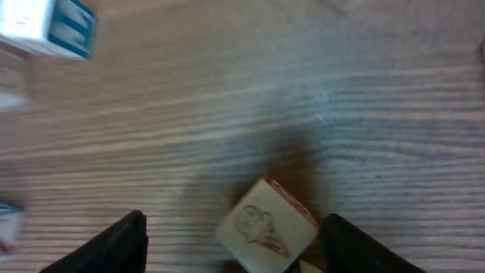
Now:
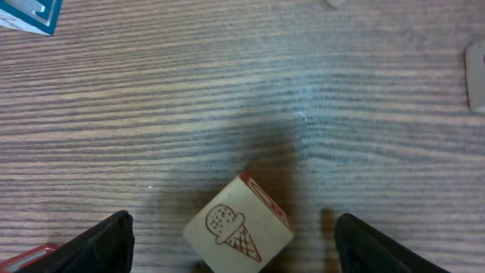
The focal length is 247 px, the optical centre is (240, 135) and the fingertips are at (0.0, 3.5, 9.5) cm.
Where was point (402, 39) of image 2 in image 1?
[416, 38]
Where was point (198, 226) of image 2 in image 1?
[229, 226]
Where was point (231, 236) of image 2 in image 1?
[260, 235]
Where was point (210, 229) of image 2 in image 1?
[240, 229]
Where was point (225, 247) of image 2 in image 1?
[255, 245]
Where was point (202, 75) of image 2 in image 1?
[222, 86]
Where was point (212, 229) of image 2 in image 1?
[242, 229]
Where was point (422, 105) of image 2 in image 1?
[439, 102]
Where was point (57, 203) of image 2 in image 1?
[98, 209]
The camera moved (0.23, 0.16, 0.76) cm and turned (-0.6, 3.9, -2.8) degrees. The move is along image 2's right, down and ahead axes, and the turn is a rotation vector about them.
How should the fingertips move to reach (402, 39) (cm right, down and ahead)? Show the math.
Match in image 1: (416, 38)
Lens distortion: small
Corrected for the turn = (416, 38) rotated by (0.6, -3.9, 2.8) degrees = (397, 47)
Parallax in y = 47 - 39 = 8 px, too small to triangulate
Estimated depth: about 11.5 cm
Right of the camera: about 7.7 cm
Down from the camera: about -4.6 cm
Offset = (right, down, depth) - fingertips = (7.7, -4.6, 11.5) - (0.0, 3.5, 9.5) = (7.7, -8.1, 2.0) cm
Between the fingers? no
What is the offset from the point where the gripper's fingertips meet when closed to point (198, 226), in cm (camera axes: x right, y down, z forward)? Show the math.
Match in image 1: (229, 226)
Lens distortion: small
Corrected for the turn = (229, 226) rotated by (0.6, -3.9, 2.8) degrees = (208, 223)
Parallax in x = 208 - 198 = 10 px
Pixels from centre = 208 - 240 = -32 px
Depth = (focal length * move right - pixels from centre * move ahead) / parallax = (247 * 0.23 - (-32) * 0.76) / 10 = (56.81 - (-24.32)) / 10 = 81.13 / 10 = 8.1 cm
Right of the camera = (x - centre x) * depth / focal length = (198 - 240) * 8.1 / 247 = -1.4 cm
Down from the camera = (y - centre y) * depth / focal length = (226 - 135) * 8.1 / 247 = 3.0 cm
Offset = (right, down, depth) - fingertips = (-1.4, 3.0, 8.1) - (0.0, 3.5, 9.5) = (-1.4, -0.5, -1.4) cm
Between the fingers? maybe
